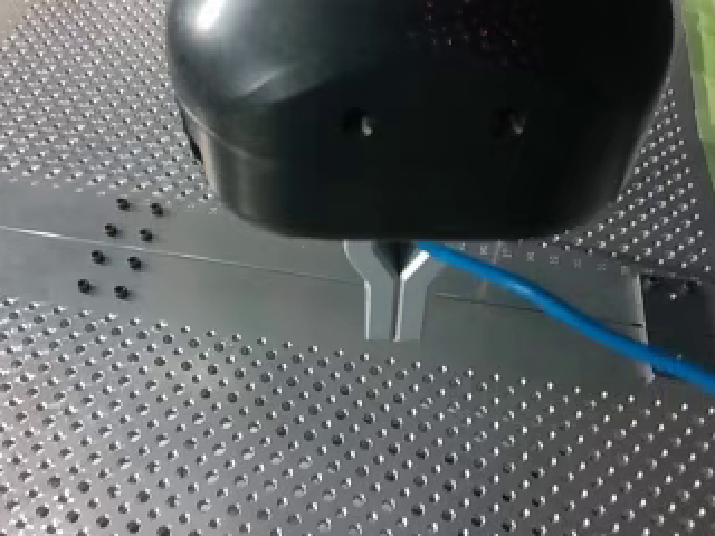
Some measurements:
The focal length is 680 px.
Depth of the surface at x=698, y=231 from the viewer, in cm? 62.0 cm
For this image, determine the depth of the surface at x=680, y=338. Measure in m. 0.543 m
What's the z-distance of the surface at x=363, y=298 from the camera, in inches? 21.6 in
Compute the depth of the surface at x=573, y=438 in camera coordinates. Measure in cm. 48.7 cm
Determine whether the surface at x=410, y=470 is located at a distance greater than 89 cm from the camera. no
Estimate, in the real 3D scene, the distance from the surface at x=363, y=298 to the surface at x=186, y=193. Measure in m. 0.192 m
